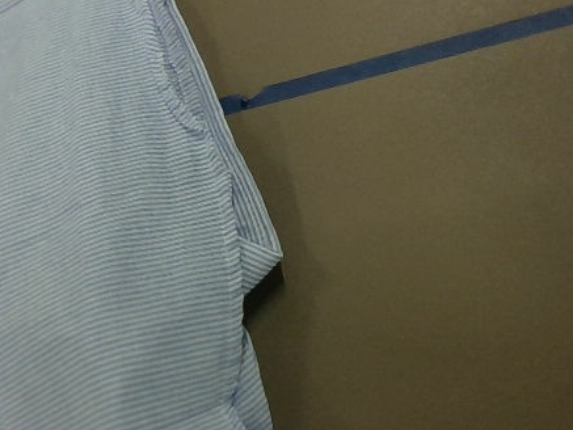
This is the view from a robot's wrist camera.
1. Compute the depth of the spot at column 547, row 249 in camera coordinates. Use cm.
approx. 25.1 cm
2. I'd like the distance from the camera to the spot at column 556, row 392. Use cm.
approx. 23.7 cm
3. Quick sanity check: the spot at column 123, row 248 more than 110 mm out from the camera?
yes
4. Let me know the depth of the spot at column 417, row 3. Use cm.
approx. 29.6 cm
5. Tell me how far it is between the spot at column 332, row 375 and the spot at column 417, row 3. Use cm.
approx. 18.3 cm
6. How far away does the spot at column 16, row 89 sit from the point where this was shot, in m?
approx. 0.329 m
